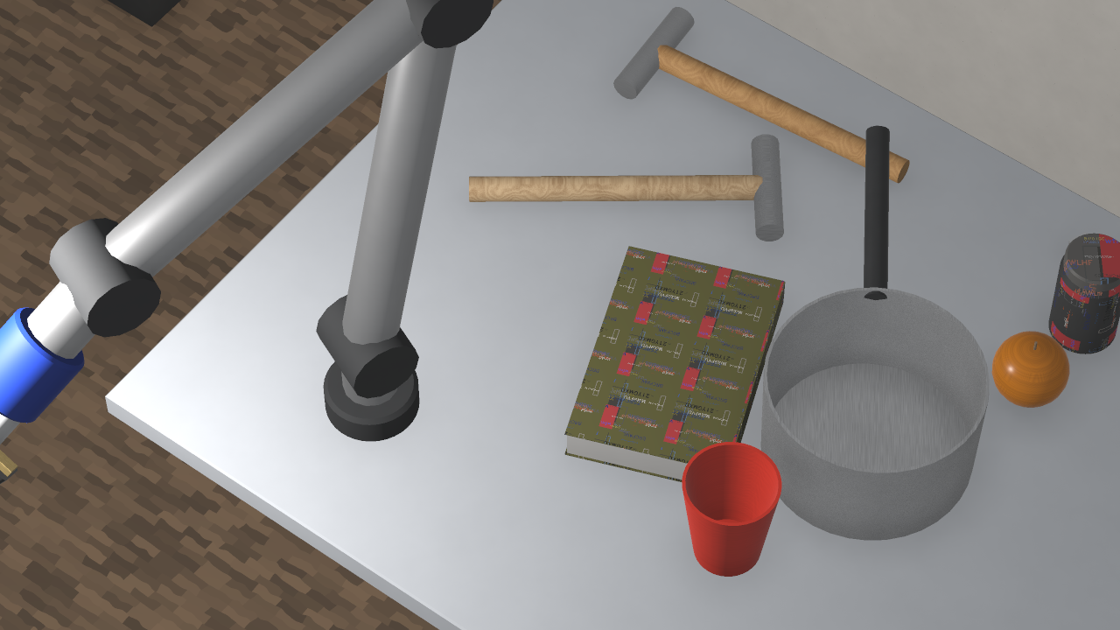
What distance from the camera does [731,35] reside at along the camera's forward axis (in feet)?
10.95

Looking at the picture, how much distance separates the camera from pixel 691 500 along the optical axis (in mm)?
2940

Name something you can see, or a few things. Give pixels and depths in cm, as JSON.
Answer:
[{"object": "hammer", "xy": [737, 92], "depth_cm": 326.3}, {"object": "jar", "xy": [1087, 295], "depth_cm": 303.0}]

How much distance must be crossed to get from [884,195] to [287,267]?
0.57 m

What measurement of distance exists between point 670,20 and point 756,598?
0.65 meters

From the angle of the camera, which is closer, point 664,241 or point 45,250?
point 664,241

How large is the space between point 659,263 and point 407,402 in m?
0.28

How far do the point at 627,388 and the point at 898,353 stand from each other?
0.25m

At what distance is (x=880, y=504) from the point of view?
2937mm

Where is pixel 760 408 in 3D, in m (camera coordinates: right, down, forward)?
(0.185, 0.086, 3.073)

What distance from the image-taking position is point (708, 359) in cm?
306.4

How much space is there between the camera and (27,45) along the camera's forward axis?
173.51 inches

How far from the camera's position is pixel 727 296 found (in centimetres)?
310.5

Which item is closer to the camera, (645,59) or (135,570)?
(645,59)

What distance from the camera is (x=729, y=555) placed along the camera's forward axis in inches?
115.23

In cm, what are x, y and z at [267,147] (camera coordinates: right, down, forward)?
(-23.5, -13.4, 267.5)

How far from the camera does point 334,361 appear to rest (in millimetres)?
3066

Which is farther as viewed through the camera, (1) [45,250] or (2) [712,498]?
(1) [45,250]
